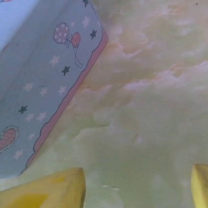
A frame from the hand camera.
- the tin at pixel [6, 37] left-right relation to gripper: Left.
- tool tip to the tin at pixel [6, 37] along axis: 23 mm.
